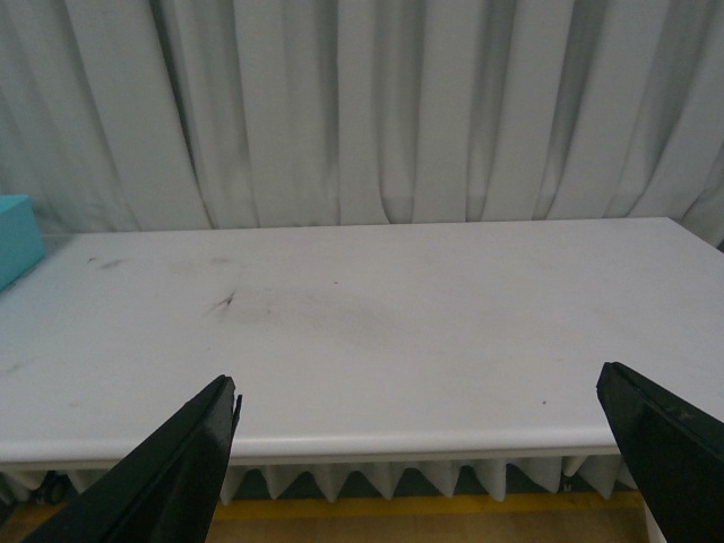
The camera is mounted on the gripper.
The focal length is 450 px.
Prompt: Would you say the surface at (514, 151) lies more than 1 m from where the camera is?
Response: no

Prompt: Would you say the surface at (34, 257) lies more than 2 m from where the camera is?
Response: no

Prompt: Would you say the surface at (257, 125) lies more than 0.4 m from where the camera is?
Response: yes

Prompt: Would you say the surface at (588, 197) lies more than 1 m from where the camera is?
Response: no

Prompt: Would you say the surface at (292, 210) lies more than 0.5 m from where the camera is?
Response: yes

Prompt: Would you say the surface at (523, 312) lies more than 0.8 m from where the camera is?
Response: no

